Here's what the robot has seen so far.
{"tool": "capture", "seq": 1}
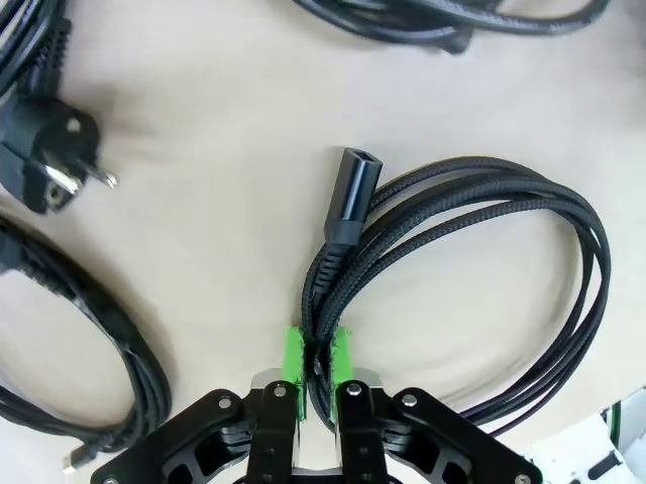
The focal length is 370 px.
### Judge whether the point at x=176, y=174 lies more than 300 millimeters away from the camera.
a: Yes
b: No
b

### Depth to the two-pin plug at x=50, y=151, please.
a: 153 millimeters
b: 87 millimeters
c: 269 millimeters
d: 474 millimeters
b

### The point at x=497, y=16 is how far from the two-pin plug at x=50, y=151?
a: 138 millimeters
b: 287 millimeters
a

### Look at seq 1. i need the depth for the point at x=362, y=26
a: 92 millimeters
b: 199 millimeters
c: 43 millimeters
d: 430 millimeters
a

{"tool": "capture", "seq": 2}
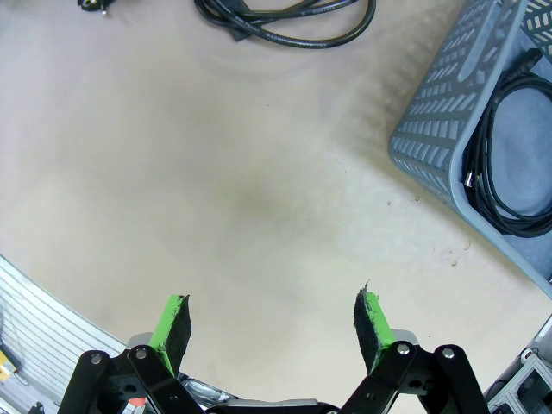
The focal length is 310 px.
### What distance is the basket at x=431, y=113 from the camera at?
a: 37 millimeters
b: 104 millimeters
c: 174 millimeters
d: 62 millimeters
c

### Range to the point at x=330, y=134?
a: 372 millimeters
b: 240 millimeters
b

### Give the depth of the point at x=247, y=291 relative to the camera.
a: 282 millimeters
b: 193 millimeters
a

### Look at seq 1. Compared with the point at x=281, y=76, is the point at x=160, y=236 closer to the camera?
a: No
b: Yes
a

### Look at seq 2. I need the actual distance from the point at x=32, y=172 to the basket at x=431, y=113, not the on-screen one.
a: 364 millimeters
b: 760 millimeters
a

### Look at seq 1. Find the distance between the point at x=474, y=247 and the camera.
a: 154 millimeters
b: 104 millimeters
a

